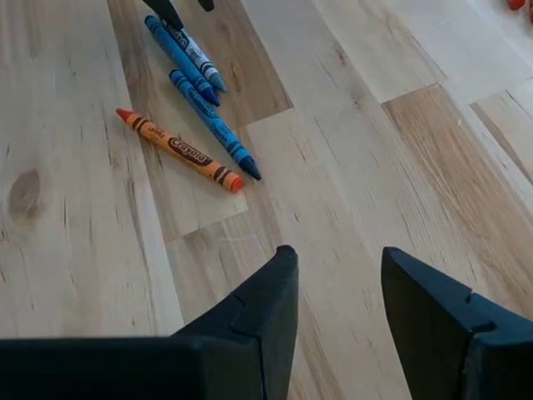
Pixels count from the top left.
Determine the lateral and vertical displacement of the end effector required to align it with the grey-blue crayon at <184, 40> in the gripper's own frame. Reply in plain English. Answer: The gripper should go 90 mm to the left and 70 mm up.
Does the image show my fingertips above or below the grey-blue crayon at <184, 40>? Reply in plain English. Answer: In the image, the fingertips are below the grey-blue crayon at <184, 40>.
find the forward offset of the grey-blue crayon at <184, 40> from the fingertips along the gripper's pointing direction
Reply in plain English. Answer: 149 mm from the fingertips.
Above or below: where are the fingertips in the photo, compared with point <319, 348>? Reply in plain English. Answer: In the photo, the fingertips are above point <319, 348>.
